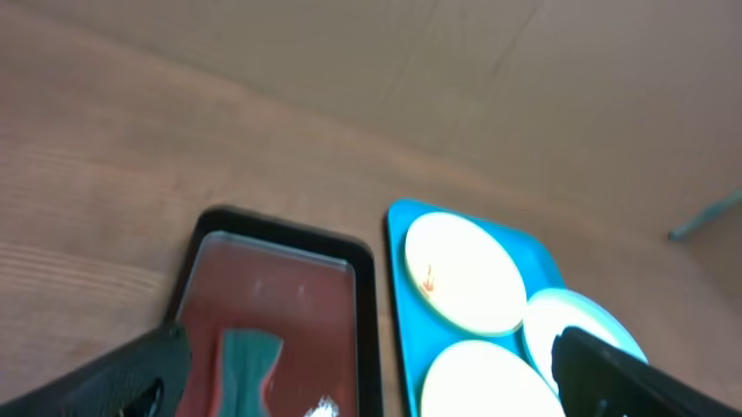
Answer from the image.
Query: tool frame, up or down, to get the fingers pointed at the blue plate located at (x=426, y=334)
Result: down
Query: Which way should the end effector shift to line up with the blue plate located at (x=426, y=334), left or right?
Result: right
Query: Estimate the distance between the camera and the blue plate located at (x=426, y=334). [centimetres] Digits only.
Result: 43.1
